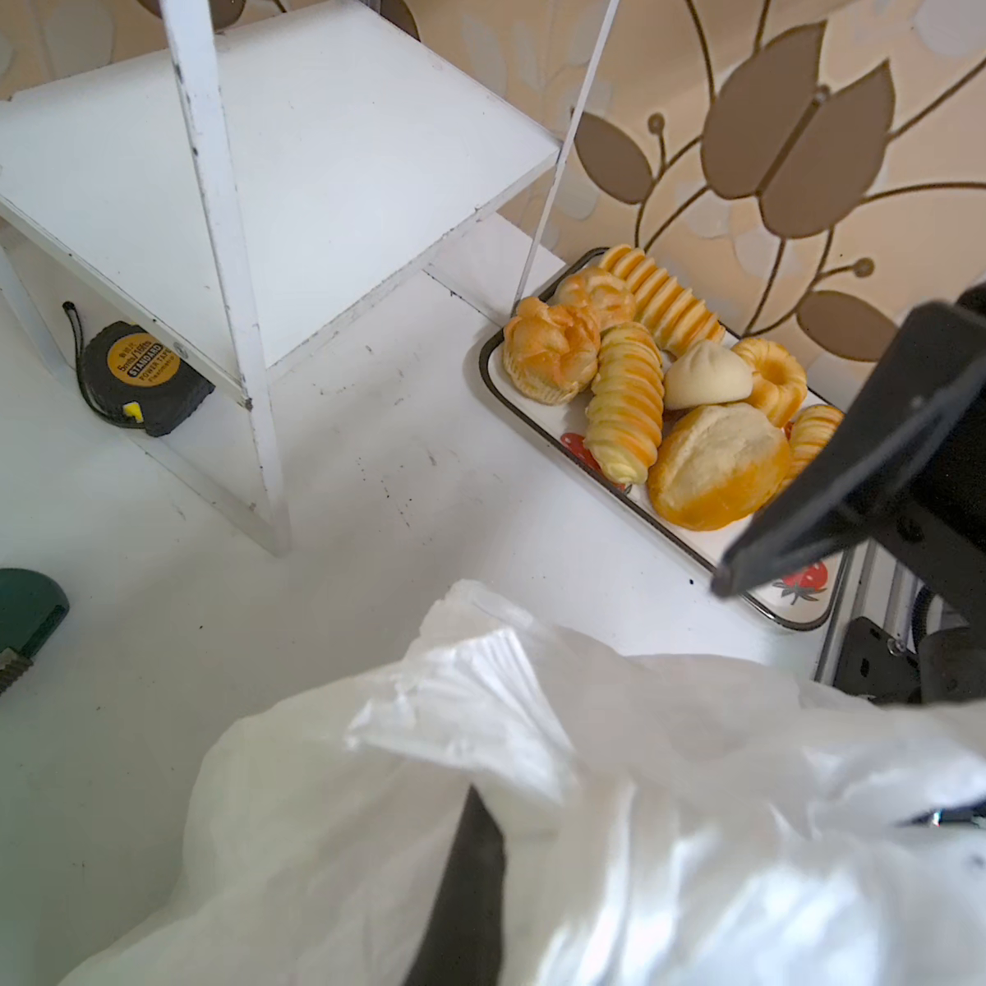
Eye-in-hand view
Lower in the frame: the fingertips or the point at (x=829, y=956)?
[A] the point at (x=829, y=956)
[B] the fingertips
A

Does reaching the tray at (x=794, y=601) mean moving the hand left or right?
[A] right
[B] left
A

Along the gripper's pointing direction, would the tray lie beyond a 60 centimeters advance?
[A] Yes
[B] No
B

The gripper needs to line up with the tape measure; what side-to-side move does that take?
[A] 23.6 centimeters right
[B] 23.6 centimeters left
B

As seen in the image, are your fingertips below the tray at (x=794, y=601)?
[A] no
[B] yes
B

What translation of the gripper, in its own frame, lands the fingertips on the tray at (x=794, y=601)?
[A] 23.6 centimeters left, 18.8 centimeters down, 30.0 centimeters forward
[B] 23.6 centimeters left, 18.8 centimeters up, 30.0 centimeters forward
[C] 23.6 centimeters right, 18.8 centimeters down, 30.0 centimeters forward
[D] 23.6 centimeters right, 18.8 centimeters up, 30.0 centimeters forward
C

